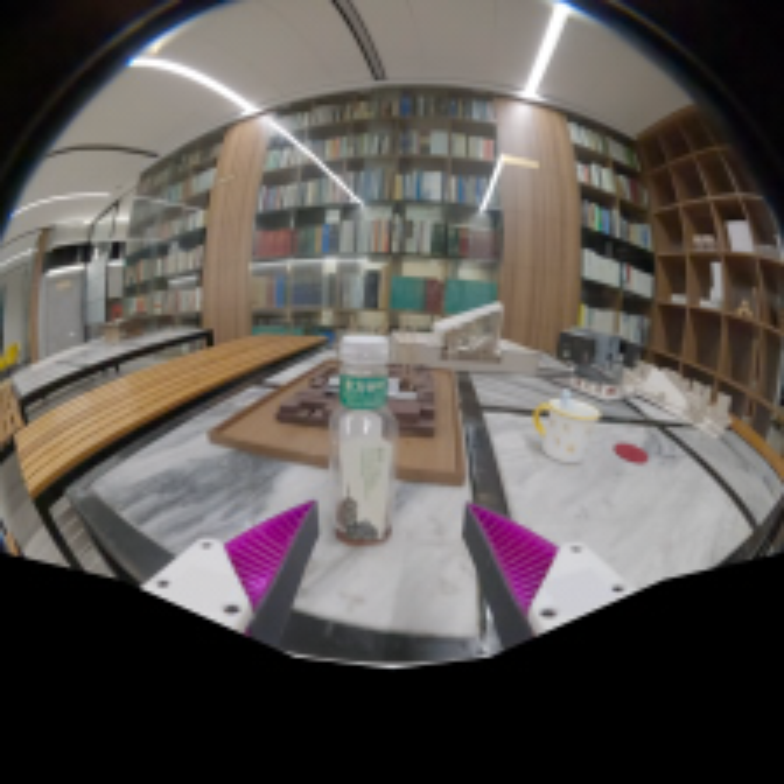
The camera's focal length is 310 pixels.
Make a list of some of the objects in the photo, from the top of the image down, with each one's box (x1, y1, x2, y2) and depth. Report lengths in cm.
1. wooden bookshelf: [252, 88, 500, 332]; 231.3 cm
2. book: [364, 270, 382, 308]; 245.9 cm
3. book: [424, 280, 444, 315]; 241.8 cm
4. black box: [556, 332, 595, 364]; 88.9 cm
5. clear plastic bottle: [329, 336, 399, 546]; 25.4 cm
6. wooden tray: [210, 360, 466, 486]; 45.4 cm
7. white yellow mug: [532, 399, 602, 462]; 44.1 cm
8. red round coaster: [616, 444, 648, 466]; 47.7 cm

